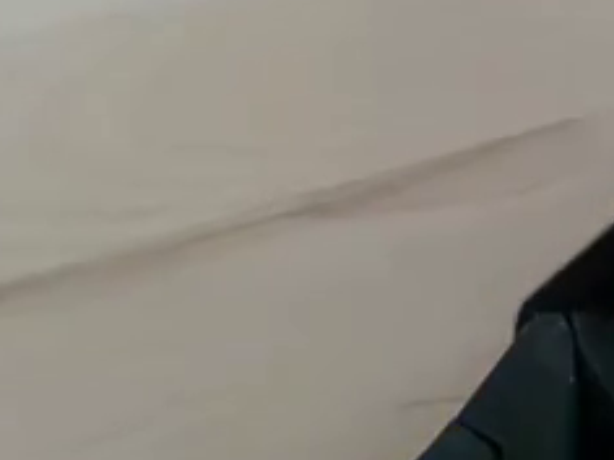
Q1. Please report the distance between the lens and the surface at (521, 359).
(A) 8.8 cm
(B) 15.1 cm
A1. (A)

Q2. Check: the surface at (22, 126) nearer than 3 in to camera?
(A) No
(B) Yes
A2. (A)

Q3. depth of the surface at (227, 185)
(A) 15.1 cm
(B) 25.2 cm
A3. (A)

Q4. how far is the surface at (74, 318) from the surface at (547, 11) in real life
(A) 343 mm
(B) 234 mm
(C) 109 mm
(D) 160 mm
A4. (C)

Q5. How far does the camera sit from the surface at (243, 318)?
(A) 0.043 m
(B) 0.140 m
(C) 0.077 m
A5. (B)

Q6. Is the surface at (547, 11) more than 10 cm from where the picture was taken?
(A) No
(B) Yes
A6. (B)

